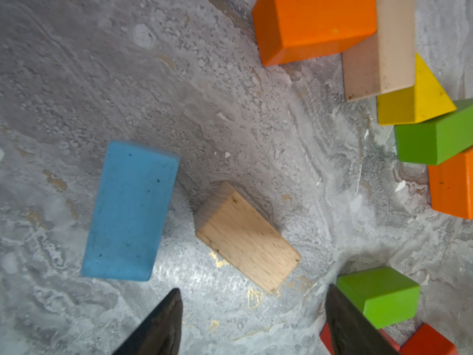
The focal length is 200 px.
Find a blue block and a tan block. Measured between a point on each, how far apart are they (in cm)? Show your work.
Blue block: pixel (139, 168), depth ≈ 8.5 cm
Tan block: pixel (232, 228), depth ≈ 10.2 cm
Gap across the image ≈ 4.7 cm
Depth gap = 10.2 - 8.5 = 1.7 cm
Distance = √(gap across the image² + depth gap²) = √(4.7² + 1.7²) = 5.0 cm
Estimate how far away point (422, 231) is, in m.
0.20
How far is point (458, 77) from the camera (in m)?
0.17
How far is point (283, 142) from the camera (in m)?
0.13
